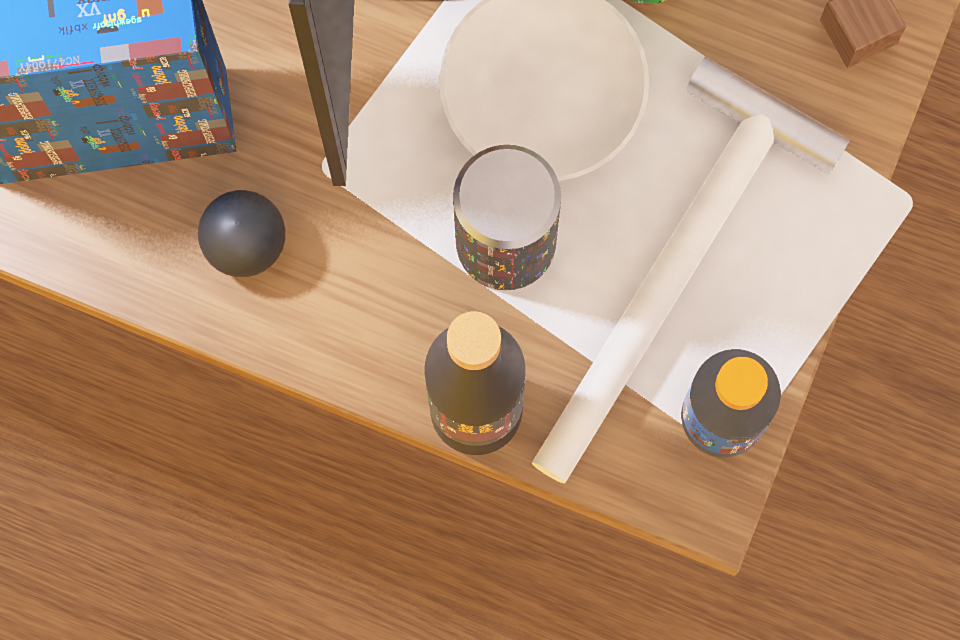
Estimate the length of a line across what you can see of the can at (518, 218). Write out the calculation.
True span ~ 6.3 cm
Opposite edges: (454, 218), (558, 218)
Span in pixels = 558 - 454 = 104 px
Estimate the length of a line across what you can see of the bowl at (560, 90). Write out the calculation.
True span ~ 13.6 cm
Opposite edges: (440, 90), (648, 90)
Span in pixels = 648 - 440 = 208 px
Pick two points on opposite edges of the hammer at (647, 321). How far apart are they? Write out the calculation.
True span ~ 29.1 cm
Opposite edges: (556, 480), (776, 98)
Span in pixels = sqrt((776 - 556)**2 + (480 - 98)**2) = 441 px
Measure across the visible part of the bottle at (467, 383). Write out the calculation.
True span ~ 5.8 cm
Opposite edges: (426, 383), (524, 383)
Span in pixels = 524 - 426 = 98 px
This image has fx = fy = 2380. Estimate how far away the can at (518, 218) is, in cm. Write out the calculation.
Depth = focal length * true span / span in pixels = 2380 * 6.3 / 104 = 144.2 cm
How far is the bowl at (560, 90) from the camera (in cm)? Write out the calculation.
Depth = focal length * true span / span in pixels = 2380 * 13.6 / 208 = 155.6 cm
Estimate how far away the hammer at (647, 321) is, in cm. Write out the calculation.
Depth = focal length * true span / span in pixels = 2380 * 29.1 / 441 = 157.0 cm
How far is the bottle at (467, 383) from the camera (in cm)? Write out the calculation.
Depth = focal length * true span / span in pixels = 2380 * 5.8 / 98 = 140.9 cm
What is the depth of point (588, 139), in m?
1.571
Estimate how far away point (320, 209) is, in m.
1.571
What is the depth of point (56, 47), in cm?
137.5
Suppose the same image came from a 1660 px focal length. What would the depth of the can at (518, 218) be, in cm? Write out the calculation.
Depth = focal length * true span / span in pixels = 1660 * 6.3 / 104 = 100.6 cm
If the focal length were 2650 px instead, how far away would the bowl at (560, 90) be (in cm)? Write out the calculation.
Depth = focal length * true span / span in pixels = 2650 * 13.6 / 208 = 173.3 cm
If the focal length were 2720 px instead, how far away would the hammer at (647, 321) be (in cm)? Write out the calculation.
Depth = focal length * true span / span in pixels = 2720 * 29.1 / 441 = 179.5 cm
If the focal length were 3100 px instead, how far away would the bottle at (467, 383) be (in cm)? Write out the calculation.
Depth = focal length * true span / span in pixels = 3100 * 5.8 / 98 = 183.5 cm
